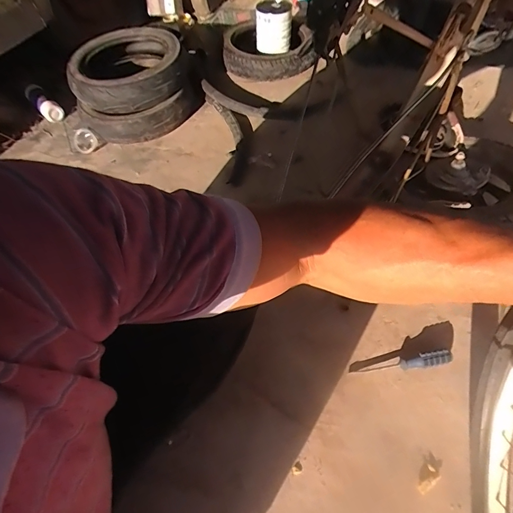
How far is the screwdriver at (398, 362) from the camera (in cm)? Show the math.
Edges: (348, 371), (452, 356)
True span across the view ≈ 20.0 cm
Span in the image = sqrt((452 - 348)^2 + (371 - 356)^2) = 105 px
Focal length ≈ 360 px
Depth = focal length * true span / span in the image = 360 * 20.0 / 105 = 68.6 cm
